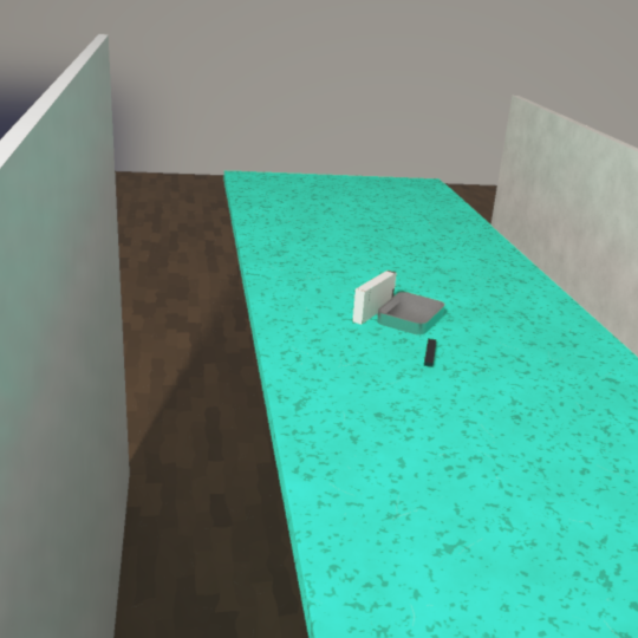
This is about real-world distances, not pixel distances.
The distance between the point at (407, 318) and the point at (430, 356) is 5.3 inches.
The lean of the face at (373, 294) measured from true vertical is 1 degree.
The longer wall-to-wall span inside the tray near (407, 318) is 3.8 inches.
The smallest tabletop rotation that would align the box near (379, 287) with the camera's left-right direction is 58 degrees.
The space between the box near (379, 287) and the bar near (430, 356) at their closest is 4.3 inches.
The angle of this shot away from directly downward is 65 degrees.
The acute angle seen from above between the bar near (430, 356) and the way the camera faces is 10 degrees.
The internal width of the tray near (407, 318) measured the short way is 3.0 inches.
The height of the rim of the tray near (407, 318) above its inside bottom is 0.6 inches.
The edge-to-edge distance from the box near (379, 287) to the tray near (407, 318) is 0.3 inches.
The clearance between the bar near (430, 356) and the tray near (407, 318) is 1.0 inches.
